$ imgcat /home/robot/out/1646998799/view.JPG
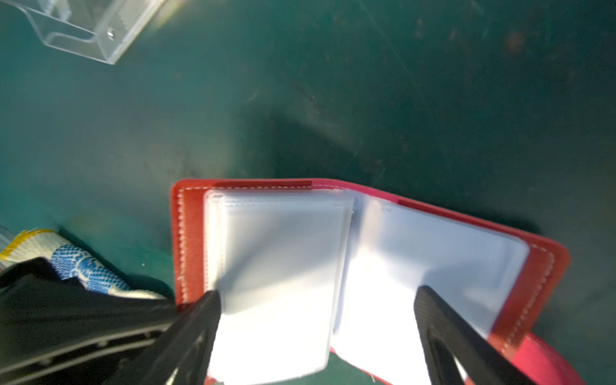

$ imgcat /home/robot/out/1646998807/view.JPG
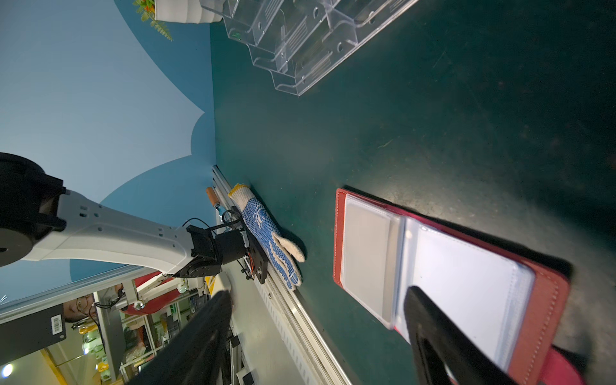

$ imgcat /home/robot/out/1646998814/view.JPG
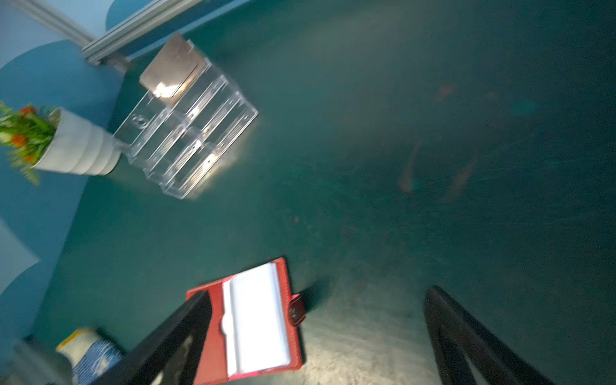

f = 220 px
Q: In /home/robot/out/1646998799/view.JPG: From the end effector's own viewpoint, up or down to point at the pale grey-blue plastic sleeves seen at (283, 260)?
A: Up in the wrist-cam view.
